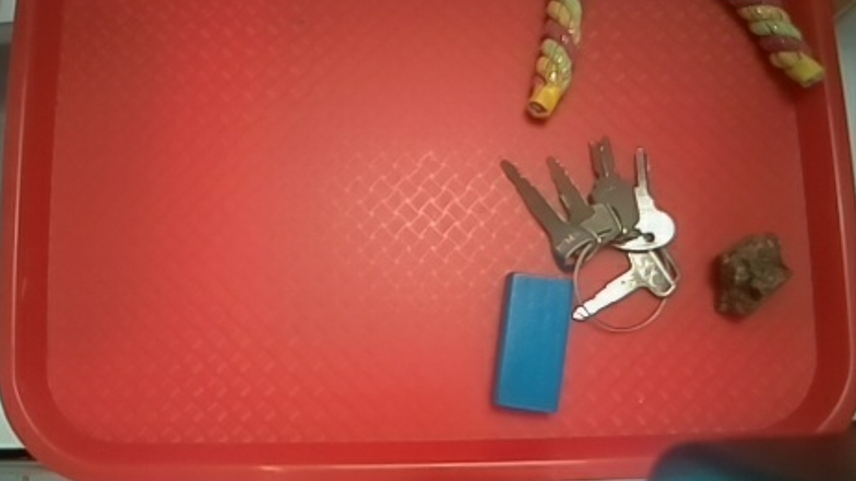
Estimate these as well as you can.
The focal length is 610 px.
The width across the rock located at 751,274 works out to 1.4 inches.
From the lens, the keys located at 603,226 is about 11.6 inches away.
